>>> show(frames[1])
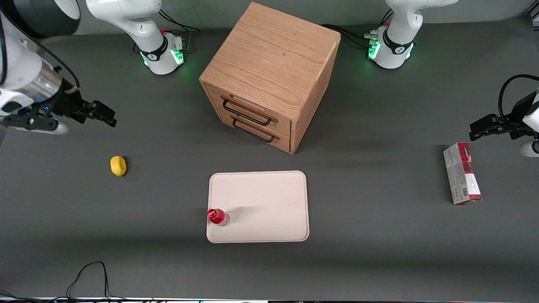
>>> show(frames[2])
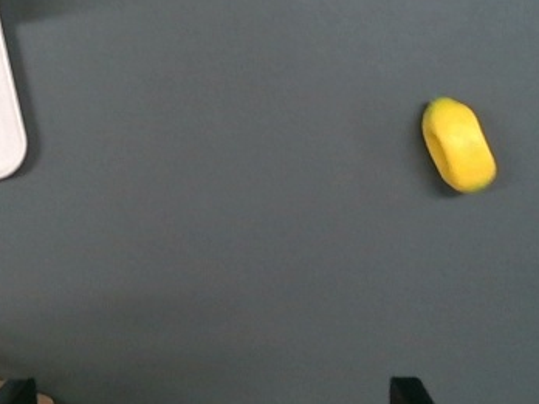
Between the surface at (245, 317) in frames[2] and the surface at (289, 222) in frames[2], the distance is 10.4 cm.
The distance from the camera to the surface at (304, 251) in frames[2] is 57.5 cm.
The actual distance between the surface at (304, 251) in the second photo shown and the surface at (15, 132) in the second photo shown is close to 29.4 cm.
